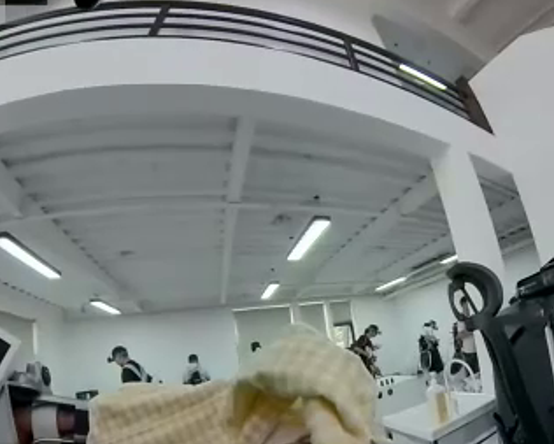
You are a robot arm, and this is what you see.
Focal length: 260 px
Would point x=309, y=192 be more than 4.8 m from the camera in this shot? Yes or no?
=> no
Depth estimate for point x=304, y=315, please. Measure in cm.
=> approximately 452.5 cm
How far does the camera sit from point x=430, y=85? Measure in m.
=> approximately 2.679 m
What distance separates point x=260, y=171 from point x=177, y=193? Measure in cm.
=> approximately 81.5 cm
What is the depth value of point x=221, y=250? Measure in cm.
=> approximately 380.1 cm
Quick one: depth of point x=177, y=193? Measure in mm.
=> approximately 2640 mm
